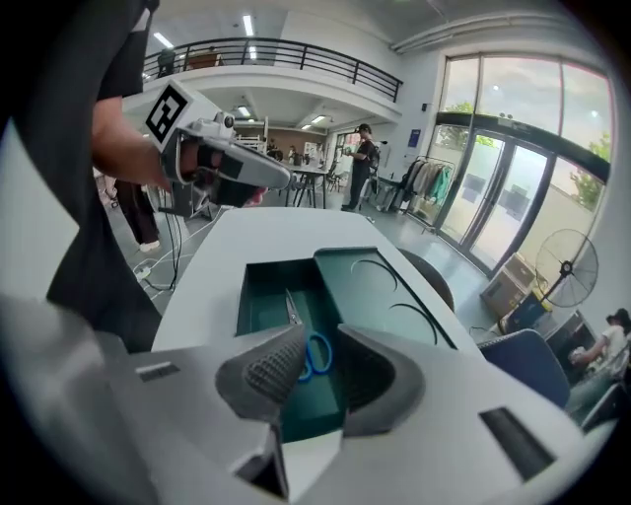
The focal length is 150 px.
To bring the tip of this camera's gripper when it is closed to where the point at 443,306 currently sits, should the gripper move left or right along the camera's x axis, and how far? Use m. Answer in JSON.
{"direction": "right", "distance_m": 0.316}

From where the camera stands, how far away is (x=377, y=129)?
393.5cm

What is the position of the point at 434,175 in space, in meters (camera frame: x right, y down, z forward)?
(2.214, -1.491, 2.319)

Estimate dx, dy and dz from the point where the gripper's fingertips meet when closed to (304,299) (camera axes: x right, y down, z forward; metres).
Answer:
(-0.025, 0.036, 0.158)

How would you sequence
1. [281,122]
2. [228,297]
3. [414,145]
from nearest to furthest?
1. [228,297]
2. [414,145]
3. [281,122]

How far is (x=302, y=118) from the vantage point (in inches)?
187.21

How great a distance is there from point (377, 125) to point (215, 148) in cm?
587.1

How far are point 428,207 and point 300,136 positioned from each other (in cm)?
537.5

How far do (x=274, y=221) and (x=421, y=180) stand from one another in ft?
11.043

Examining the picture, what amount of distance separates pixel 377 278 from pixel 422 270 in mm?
495

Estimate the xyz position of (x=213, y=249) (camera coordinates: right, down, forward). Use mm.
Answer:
(-282, -5, 337)

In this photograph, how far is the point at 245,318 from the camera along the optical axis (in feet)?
0.621

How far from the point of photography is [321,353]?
18.7 centimetres

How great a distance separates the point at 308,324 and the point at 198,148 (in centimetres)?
28.5

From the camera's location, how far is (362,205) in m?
3.696

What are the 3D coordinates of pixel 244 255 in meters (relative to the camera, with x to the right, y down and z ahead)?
(-0.189, 0.013, 0.338)

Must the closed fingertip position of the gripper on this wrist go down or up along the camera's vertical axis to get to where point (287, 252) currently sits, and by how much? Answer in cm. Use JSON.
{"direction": "up", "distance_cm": 5.0}

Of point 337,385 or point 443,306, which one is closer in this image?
point 337,385

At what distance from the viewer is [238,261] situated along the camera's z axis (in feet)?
1.039

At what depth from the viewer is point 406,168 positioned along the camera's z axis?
3221 mm

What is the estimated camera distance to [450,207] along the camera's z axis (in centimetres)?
255.8

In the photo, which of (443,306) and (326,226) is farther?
(326,226)

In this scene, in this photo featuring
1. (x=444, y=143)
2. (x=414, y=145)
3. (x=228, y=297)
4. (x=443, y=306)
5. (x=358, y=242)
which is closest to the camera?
(x=228, y=297)

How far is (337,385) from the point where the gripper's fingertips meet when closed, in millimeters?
134

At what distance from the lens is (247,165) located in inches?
5.47

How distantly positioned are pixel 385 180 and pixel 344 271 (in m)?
4.115

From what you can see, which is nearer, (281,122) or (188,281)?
(188,281)
